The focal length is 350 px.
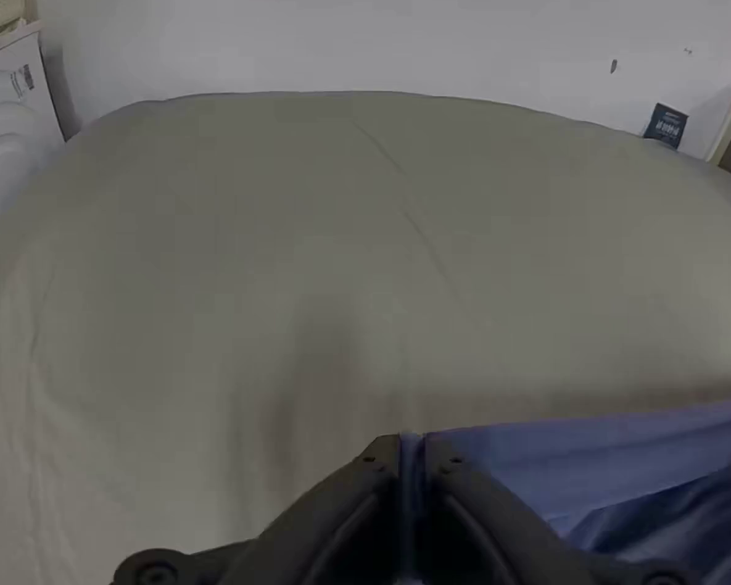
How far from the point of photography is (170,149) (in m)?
0.53

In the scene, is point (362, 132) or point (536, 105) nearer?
point (362, 132)

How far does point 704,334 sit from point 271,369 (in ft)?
1.56

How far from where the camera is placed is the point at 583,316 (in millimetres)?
298

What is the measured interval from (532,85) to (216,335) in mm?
945

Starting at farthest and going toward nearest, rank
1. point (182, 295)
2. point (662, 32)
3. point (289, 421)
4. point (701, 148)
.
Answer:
point (701, 148) > point (662, 32) > point (182, 295) > point (289, 421)

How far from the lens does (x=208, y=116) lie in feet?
2.10

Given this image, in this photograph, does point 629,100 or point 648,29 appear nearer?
point 648,29

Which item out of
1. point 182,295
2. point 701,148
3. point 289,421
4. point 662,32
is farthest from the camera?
point 701,148

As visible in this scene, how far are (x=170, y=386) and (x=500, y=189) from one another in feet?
1.48

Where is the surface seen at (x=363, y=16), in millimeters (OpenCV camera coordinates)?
(-27, -647, 658)

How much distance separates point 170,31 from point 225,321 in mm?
862

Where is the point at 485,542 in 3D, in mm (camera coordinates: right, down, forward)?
(23, 52, 58)

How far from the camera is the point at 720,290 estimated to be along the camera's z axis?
1.086ft

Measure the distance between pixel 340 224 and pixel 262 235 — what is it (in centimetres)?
8.6

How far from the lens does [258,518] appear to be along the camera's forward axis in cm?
19.1

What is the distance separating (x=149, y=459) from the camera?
0.21 metres

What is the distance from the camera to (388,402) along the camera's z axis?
24.5 cm

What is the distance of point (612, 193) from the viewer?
47.7 cm

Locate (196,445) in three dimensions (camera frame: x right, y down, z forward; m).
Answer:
(-0.125, 0.108, 0.221)

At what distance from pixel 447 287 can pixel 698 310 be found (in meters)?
0.34

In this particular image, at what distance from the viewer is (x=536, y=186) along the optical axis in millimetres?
463

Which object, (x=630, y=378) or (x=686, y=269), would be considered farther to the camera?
(x=686, y=269)
